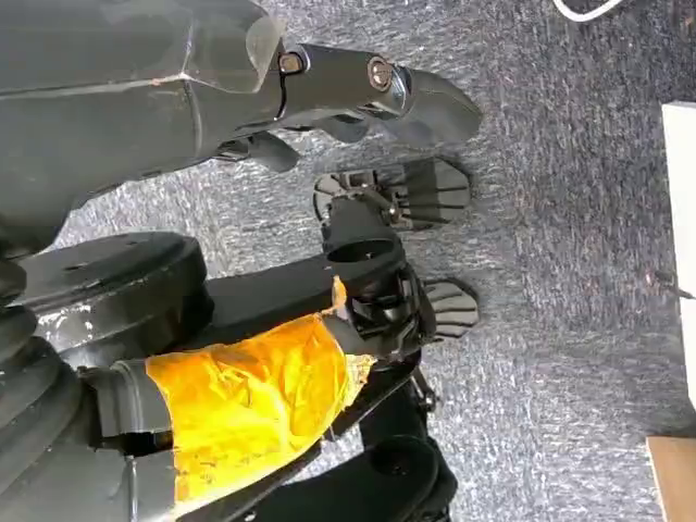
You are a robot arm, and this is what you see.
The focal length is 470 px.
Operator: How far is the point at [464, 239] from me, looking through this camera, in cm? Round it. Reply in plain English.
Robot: The distance from the camera to the point at [464, 239] is 66 centimetres.
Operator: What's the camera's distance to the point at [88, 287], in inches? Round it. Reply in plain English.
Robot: Relative to the camera, the point at [88, 287] sits at a depth of 7 inches.
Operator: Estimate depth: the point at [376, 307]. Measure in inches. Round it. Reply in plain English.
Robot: From the viewpoint of this photo, the point at [376, 307] is 11 inches away.
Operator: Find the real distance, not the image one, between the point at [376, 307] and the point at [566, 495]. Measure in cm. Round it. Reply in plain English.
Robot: Measured point to point, the point at [376, 307] and the point at [566, 495] are 69 centimetres apart.
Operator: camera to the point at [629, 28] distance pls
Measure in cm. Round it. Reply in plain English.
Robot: The distance from the camera to the point at [629, 28] is 51 centimetres.
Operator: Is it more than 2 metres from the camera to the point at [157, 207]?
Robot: Nope.
